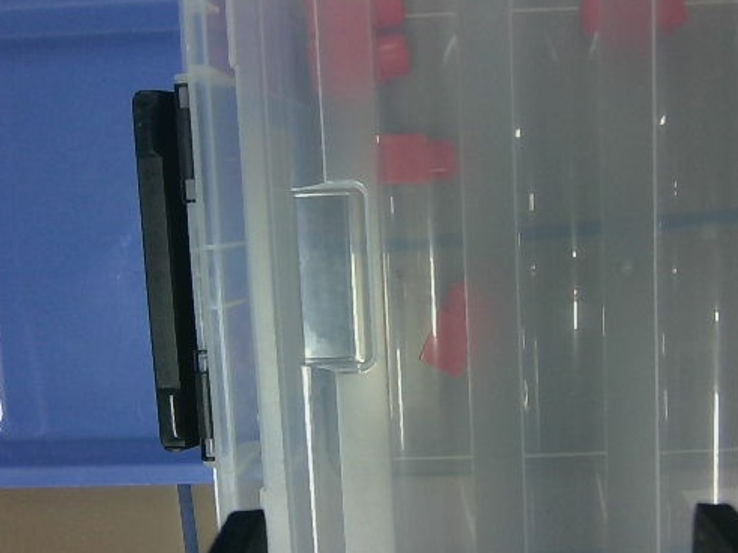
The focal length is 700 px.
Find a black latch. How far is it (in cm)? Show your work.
Location: (163, 111)
Opposite edges: (159, 90), (187, 448)
Span in pixels = √((187 − 159)² + (448 − 90)²) = 359 px
True span ≈ 17.0 cm
Depth = focal length × true span / span in pixels = 700 × 17.0 / 359 = 33.1 cm
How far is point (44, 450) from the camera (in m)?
0.491
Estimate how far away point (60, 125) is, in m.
0.470
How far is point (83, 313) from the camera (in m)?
0.484
